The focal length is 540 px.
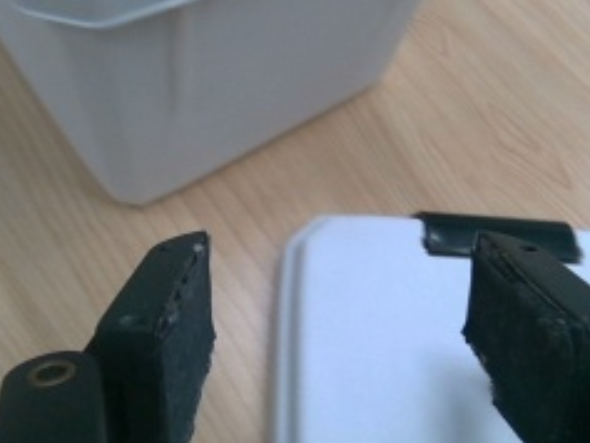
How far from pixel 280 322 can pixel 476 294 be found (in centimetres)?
12.0

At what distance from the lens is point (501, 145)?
286 millimetres

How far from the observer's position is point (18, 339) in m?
0.21

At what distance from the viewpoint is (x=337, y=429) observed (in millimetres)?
182

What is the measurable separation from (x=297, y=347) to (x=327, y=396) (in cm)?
2.1

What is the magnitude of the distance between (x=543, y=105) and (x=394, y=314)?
0.569 ft

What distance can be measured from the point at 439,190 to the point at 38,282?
0.610 ft

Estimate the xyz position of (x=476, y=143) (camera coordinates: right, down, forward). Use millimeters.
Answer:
(95, -41, 283)

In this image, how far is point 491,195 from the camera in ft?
0.89

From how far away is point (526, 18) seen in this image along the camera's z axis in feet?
1.10

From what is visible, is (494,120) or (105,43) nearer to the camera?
(105,43)

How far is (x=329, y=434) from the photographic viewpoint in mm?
181

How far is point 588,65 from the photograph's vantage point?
32.3 cm

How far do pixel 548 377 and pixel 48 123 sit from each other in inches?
9.46

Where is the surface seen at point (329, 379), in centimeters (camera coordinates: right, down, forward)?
(1.2, 5.6, 18.9)

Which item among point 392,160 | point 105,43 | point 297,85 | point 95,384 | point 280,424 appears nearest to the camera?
point 95,384

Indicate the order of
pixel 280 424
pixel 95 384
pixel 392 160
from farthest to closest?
pixel 392 160 > pixel 280 424 > pixel 95 384

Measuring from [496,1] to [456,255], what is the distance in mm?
198

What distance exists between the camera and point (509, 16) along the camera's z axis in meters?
0.33

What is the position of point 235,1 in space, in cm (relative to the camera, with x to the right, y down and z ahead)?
(-1.7, -6.3, 15.8)

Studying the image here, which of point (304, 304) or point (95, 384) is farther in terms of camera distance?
point (304, 304)

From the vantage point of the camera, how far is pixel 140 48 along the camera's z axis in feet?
0.50

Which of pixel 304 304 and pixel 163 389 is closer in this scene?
pixel 163 389
